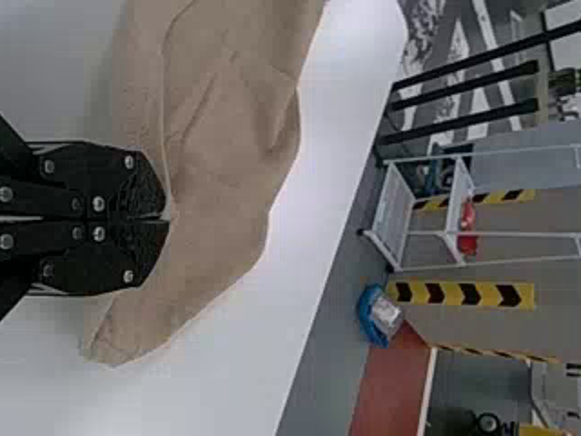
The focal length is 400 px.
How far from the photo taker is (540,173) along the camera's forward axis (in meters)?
2.245

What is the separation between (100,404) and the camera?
0.332 metres

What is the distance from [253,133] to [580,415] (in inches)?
310.37

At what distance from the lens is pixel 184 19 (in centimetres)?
42.7

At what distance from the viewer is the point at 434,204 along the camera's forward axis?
254.7 cm

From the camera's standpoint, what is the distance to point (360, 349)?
83.87 inches

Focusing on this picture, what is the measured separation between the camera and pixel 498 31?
558.4 cm

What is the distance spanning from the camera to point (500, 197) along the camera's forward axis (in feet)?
7.584

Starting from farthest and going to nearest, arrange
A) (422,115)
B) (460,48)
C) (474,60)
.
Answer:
(460,48) > (422,115) > (474,60)

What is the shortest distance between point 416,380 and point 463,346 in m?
0.390

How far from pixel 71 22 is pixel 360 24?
549 millimetres

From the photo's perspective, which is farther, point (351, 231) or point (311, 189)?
point (351, 231)

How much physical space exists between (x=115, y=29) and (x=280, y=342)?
1.280 feet

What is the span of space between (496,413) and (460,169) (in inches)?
126.58

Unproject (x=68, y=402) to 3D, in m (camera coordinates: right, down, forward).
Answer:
(-0.176, 0.146, 0.314)

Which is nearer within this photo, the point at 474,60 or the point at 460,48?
the point at 474,60

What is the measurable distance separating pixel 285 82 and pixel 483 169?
2.348m

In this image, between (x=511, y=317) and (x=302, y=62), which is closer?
(x=302, y=62)

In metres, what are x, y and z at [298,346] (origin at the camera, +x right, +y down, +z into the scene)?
(0.011, 0.171, 0.526)

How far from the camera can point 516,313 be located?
1.995 metres

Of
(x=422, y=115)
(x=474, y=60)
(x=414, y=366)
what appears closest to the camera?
(x=474, y=60)

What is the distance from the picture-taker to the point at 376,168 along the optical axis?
8.008 ft

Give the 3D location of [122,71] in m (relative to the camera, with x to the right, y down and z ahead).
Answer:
(-0.154, -0.135, 0.364)
